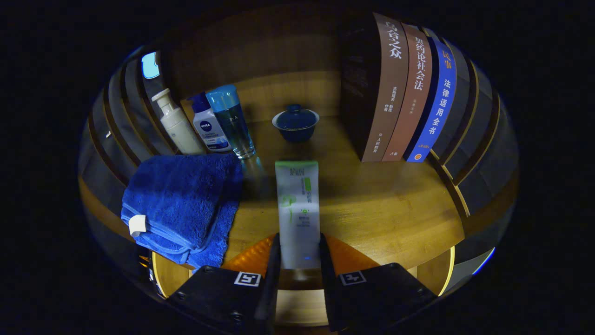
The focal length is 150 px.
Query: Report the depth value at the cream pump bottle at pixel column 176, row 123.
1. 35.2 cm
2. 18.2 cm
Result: 2. 18.2 cm
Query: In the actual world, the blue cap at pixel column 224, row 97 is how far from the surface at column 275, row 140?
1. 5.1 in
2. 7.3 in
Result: 1. 5.1 in
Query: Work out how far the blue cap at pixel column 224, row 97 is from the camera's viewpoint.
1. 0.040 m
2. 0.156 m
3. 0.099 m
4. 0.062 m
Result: 2. 0.156 m
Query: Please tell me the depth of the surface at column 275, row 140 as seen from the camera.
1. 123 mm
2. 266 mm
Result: 2. 266 mm
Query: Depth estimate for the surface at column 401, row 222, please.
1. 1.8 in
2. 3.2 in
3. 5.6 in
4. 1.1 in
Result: 3. 5.6 in
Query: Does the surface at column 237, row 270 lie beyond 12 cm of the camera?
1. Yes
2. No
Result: 2. No
